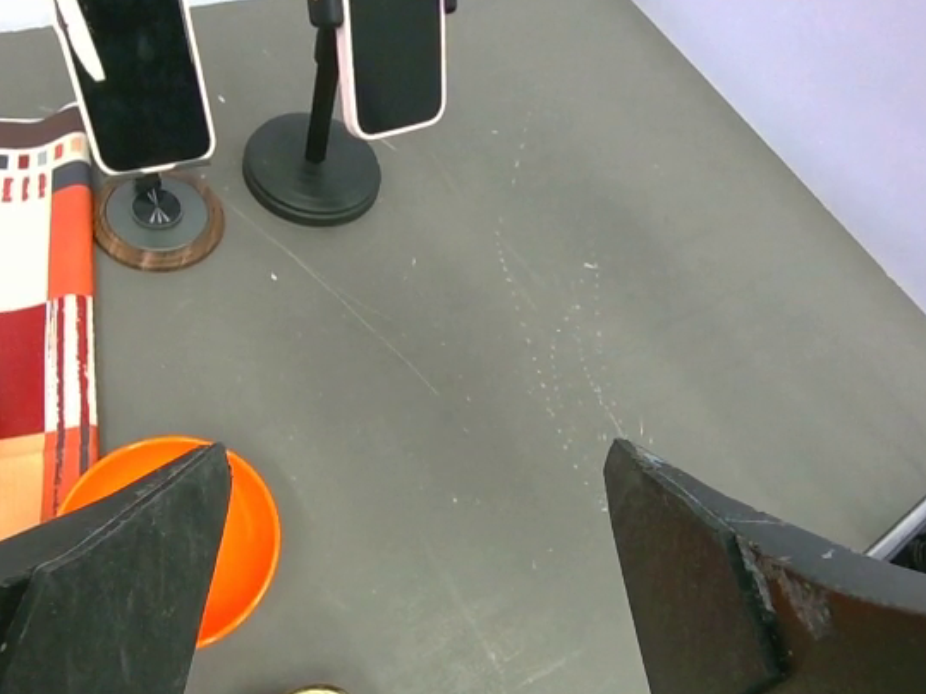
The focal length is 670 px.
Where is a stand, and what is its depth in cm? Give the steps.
Pixel: (158, 222)
Endpoints: (97, 222), (224, 222)
Apparent size = 224 - 97 = 127 px
Physical size ≈ 8.8 cm
Depth = focal length × physical size / apparent size = 670 × 8.8 / 127 = 46.4 cm
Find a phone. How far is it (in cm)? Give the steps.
Pixel: (124, 21)
Endpoints: (70, 73), (194, 46)
Apparent size = √((194 - 70)² + (73 - 46)²) = 127 px
Physical size ≈ 7.4 cm
Depth = focal length × physical size / apparent size = 670 × 7.4 / 127 = 39.0 cm
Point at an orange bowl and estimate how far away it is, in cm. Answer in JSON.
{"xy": [248, 560], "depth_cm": 36.7}
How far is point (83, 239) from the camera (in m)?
0.46
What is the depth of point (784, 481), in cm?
53.1
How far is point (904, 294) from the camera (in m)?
0.68
